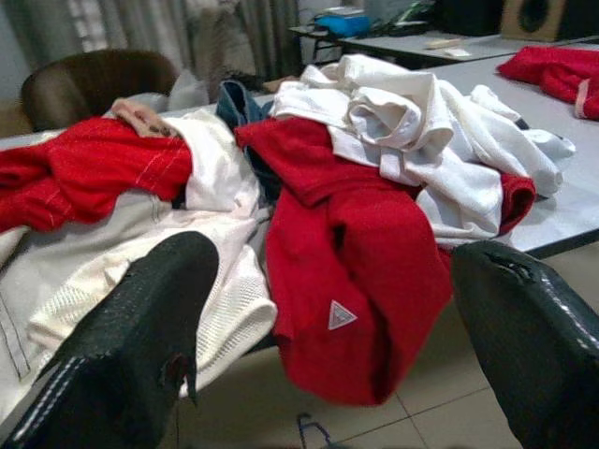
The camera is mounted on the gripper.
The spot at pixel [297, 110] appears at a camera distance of 373 mm.
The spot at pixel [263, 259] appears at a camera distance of 308 mm.
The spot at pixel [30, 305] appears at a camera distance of 268 mm.
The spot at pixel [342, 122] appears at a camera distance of 354 mm.
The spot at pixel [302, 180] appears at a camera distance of 326 mm.
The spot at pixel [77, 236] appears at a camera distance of 298 mm.
